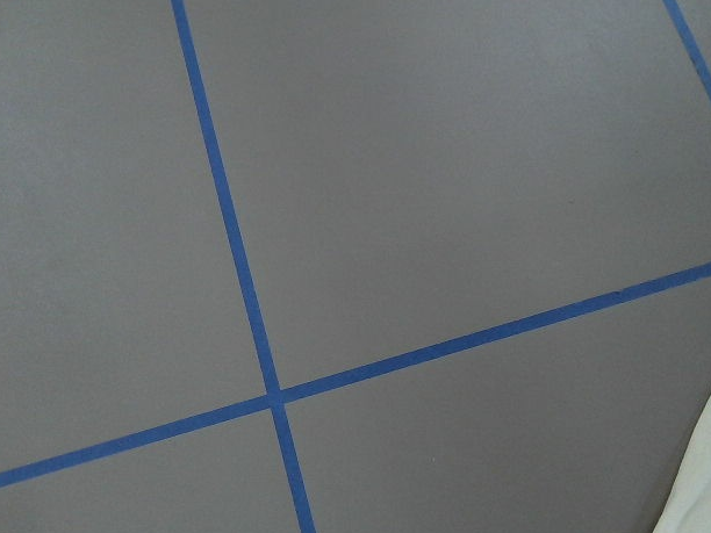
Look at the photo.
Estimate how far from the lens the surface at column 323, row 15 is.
~45.7 cm

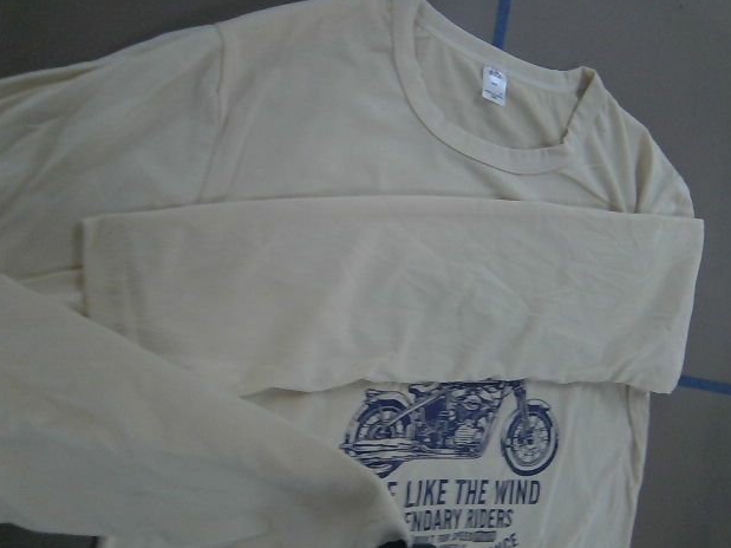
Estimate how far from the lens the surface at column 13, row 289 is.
~21.4 cm

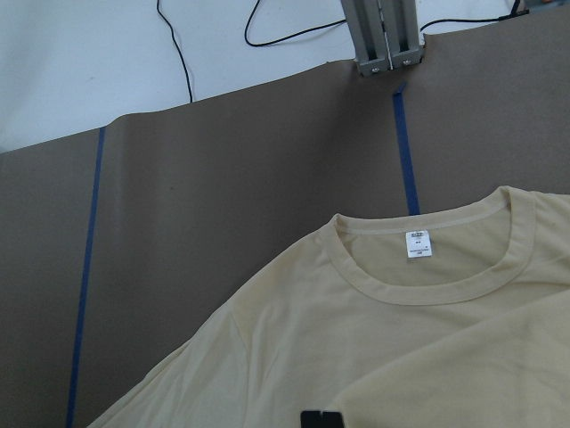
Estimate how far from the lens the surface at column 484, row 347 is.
~34.0 cm

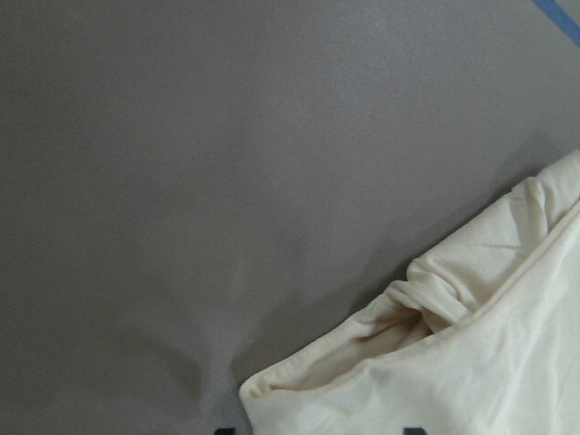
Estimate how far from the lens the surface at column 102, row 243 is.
~14.5 cm

